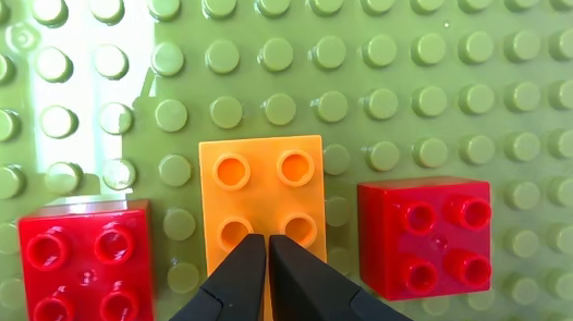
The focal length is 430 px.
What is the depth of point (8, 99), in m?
0.12
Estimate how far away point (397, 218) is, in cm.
11.7
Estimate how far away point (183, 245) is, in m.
0.13
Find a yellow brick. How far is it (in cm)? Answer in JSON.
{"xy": [263, 170], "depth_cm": 11.1}
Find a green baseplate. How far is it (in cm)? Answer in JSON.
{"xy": [313, 23], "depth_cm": 12.6}
